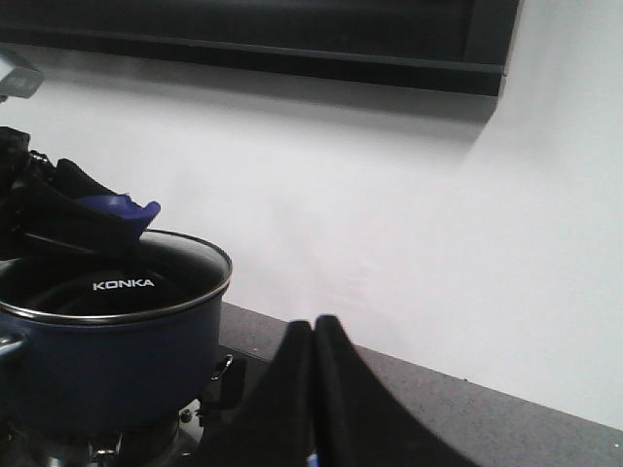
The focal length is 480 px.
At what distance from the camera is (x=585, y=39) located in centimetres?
42.8

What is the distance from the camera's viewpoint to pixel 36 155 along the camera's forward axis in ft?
1.19

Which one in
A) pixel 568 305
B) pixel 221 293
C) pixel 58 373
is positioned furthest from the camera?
pixel 568 305

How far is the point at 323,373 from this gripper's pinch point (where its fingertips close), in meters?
0.03

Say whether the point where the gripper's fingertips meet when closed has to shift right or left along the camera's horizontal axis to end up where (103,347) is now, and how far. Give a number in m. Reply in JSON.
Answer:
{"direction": "left", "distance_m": 0.129}

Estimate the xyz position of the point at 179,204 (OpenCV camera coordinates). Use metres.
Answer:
(-0.188, -0.026, 0.663)

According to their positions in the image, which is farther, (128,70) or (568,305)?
(128,70)

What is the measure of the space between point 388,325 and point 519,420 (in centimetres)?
16.4

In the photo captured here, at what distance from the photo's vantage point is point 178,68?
618mm

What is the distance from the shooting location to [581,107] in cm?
44.0

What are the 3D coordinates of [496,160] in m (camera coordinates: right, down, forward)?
(0.182, -0.063, 0.480)

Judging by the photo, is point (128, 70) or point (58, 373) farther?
point (128, 70)

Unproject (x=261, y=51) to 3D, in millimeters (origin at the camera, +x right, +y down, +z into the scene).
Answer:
(-55, -176, 490)

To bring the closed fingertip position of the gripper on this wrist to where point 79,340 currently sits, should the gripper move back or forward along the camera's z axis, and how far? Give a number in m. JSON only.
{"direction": "forward", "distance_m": 0.169}

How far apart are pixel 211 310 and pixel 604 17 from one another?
414 millimetres

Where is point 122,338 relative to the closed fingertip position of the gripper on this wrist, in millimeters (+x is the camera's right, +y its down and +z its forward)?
(-119, 38, 176)

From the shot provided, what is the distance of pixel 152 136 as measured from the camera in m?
0.66

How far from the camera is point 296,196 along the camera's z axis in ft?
1.91

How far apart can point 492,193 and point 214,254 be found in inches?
11.21

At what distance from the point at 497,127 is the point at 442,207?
0.318 feet

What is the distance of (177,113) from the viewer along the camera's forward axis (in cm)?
63.3

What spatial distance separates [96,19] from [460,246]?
51.1 centimetres

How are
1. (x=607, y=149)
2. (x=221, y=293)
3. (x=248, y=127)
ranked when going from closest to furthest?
(x=221, y=293) < (x=607, y=149) < (x=248, y=127)

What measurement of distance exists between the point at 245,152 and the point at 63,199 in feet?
1.01

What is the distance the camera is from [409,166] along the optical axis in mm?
518

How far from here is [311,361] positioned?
9.0cm

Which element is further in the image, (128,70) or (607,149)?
(128,70)
